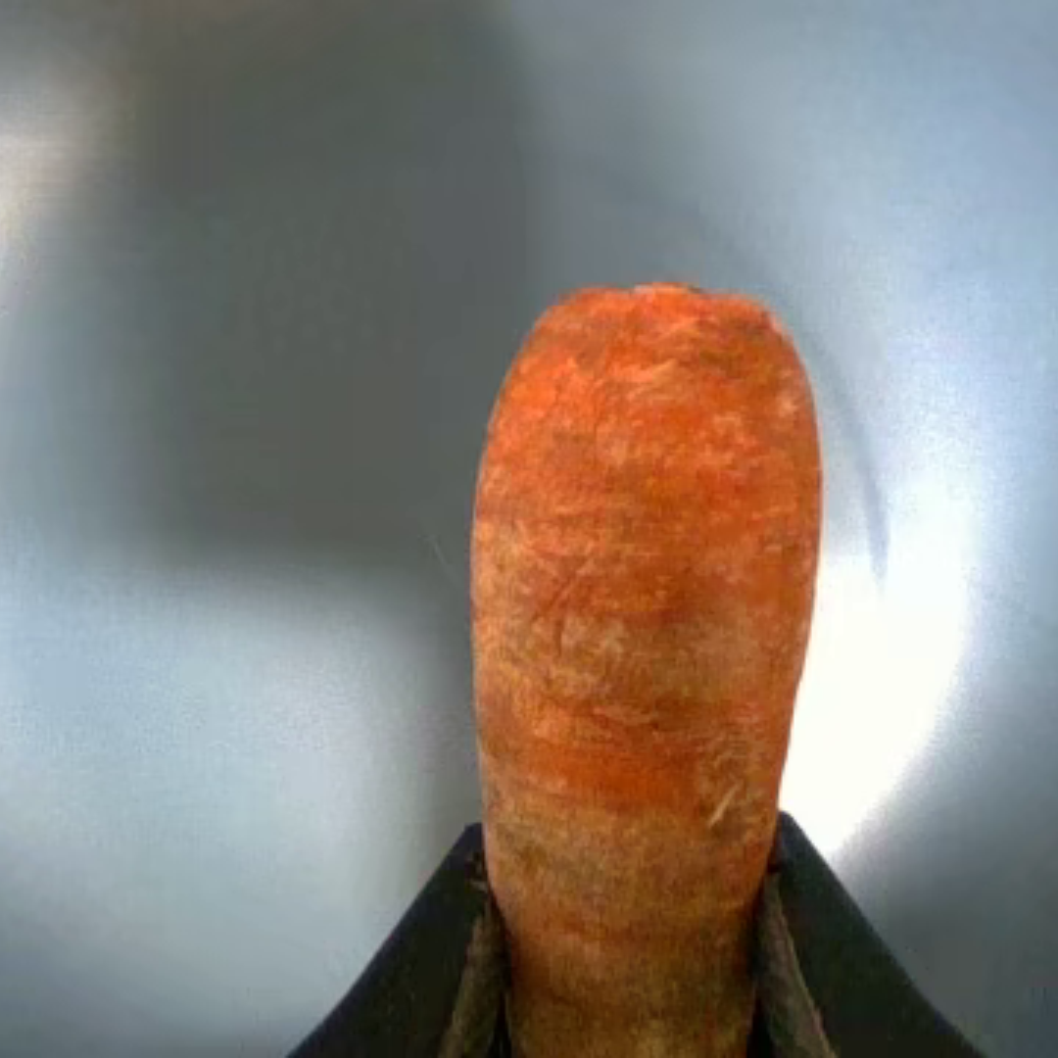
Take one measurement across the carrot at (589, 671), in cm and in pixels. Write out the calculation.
Real size ≈ 2.6 cm
Edge pixels: (477, 671), (797, 671)
Size in pixels = 797 − 477 = 320 px
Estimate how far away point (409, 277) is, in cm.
13.1
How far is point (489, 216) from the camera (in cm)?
12.9
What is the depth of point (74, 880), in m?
0.138
